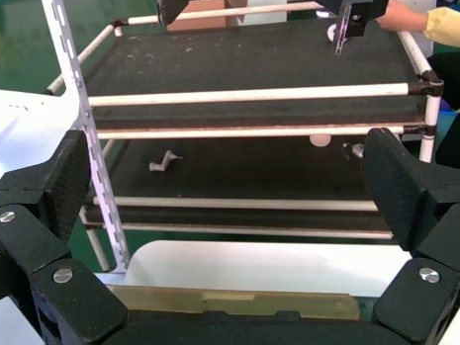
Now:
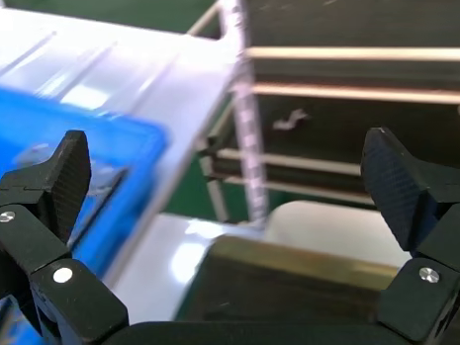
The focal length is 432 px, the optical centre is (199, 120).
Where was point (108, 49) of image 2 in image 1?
out of view
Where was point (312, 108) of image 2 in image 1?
[181, 149]
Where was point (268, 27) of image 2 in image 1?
[133, 74]
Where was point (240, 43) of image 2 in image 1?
[79, 98]
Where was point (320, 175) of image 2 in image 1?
[192, 212]
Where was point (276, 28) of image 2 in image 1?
[141, 75]
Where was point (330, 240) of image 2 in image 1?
[186, 275]
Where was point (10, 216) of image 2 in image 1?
on the gripper
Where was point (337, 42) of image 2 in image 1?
[194, 86]
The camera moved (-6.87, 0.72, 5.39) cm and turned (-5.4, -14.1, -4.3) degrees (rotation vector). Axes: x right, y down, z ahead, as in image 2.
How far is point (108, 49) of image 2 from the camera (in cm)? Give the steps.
In image 1: out of view, so can't triangulate
Estimated depth ≈ 69.6 cm
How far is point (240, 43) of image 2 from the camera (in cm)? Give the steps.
In image 1: (79, 98)
Lens distortion: small
Without the rotation = (79, 98) rotated by (5.4, 14.1, 4.3) degrees = (191, 53)
Parallax in x = 191 - 240 = -49 px
Pixels from centre = 191 - 199 = -8 px
Depth = (focal length × move right - pixels from centre × move ahead) / parallax = (432 × (-6.87) - (-8) × 5.39) / (-49) = (-2967.84 - (-43.12)) / (-49) = -2924.72 / (-49) = 59.7 cm
